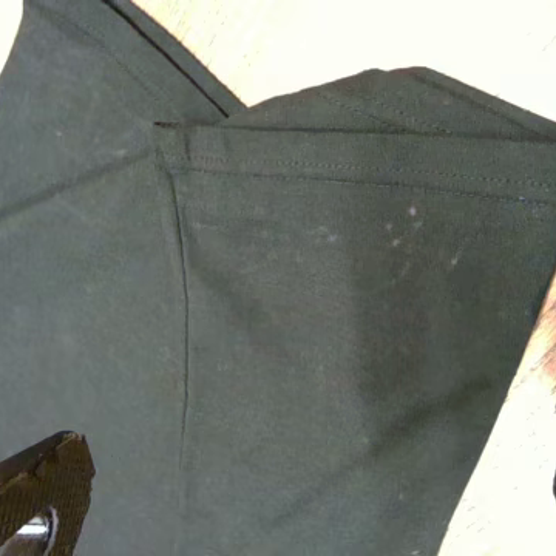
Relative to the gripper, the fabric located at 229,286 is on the left.
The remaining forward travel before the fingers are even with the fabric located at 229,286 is five inches.
